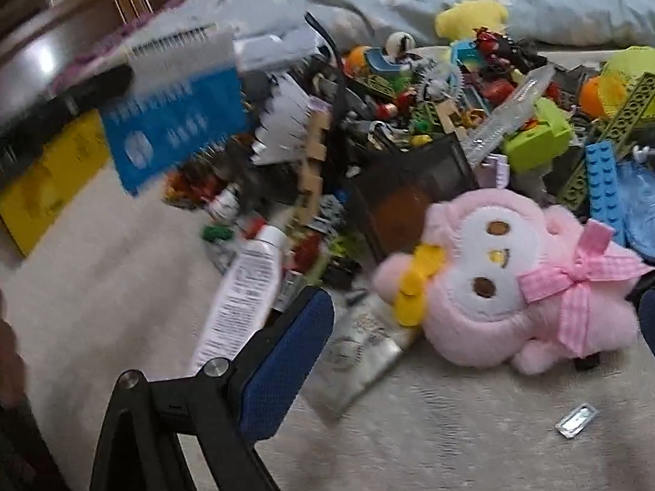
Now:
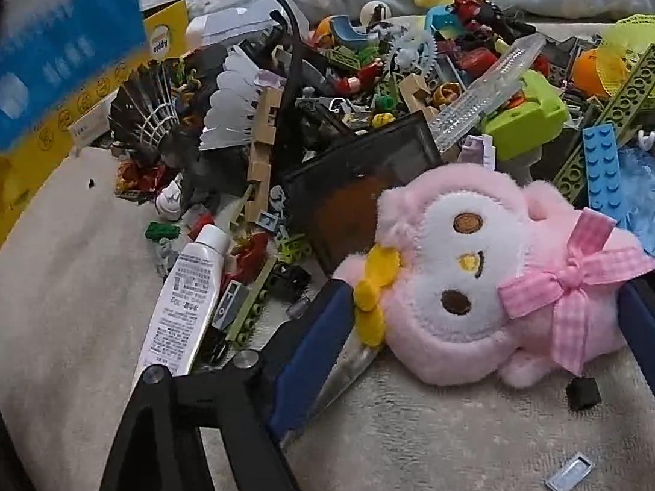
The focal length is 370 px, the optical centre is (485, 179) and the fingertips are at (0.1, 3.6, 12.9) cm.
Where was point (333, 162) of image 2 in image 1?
[383, 175]
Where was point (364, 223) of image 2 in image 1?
[409, 225]
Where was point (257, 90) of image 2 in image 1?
[307, 114]
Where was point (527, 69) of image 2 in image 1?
[540, 97]
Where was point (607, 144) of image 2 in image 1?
[606, 158]
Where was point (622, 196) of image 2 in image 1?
[618, 199]
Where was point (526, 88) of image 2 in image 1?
[539, 113]
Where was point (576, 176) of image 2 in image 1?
[581, 185]
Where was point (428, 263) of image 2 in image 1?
[464, 258]
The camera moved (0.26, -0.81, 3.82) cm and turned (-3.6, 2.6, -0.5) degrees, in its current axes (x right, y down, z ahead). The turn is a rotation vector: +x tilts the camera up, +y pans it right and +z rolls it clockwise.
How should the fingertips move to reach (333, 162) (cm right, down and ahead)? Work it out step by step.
In image 1: (383, 175)
Lens distortion: too large to triangulate
Depth ≈ 13.5 cm
Right of the camera ≈ -5.9 cm
Down from the camera ≈ -0.7 cm
From the fingertips = (right, down, depth) - fingertips = (-5.9, -0.7, 13.5) - (0.1, 3.6, 12.9) = (-6.0, -4.3, 0.6) cm
Between the fingers? no
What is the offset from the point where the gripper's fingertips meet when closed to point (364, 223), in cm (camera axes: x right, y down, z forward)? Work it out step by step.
In image 1: (409, 225)
Lens distortion: too large to triangulate
Depth ≈ 13.8 cm
Right of the camera ≈ -4.7 cm
Down from the camera ≈ 1.7 cm
From the fingertips = (right, down, depth) - fingertips = (-4.7, 1.7, 13.8) - (0.1, 3.6, 12.9) = (-4.8, -1.9, 0.9) cm
Between the fingers? maybe
